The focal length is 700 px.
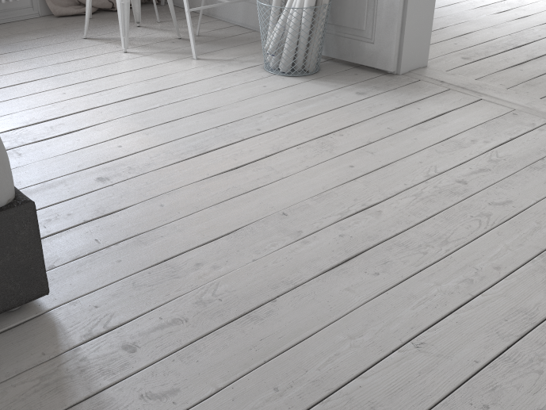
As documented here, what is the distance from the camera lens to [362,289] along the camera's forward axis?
6.38 ft

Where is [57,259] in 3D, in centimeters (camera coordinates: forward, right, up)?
(205, -63, -16)

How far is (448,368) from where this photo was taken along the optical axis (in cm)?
167

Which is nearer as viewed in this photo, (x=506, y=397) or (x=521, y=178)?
(x=506, y=397)

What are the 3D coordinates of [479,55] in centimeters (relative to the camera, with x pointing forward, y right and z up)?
(388, 113, 82)

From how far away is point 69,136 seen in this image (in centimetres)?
284

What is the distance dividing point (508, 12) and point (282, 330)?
3.75 m

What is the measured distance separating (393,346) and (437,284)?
315 millimetres

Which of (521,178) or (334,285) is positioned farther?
(521,178)

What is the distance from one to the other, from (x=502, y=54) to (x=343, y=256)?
2.34m

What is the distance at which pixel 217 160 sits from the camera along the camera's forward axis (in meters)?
2.66

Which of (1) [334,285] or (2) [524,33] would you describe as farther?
(2) [524,33]

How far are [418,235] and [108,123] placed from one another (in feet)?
4.73

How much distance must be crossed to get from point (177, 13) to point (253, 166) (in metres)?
2.37

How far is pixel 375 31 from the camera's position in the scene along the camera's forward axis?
3.51m

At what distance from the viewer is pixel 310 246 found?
83.8 inches

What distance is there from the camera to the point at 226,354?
170 cm

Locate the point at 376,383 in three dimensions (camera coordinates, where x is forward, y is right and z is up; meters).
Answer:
(1.62, 0.24, -0.41)

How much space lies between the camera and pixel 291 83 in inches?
135

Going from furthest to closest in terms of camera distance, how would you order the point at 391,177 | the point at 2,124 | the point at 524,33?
the point at 524,33, the point at 2,124, the point at 391,177

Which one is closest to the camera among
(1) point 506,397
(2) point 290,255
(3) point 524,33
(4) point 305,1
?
(1) point 506,397

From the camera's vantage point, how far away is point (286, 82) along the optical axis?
3453 mm

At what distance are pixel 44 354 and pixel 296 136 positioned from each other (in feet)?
4.93
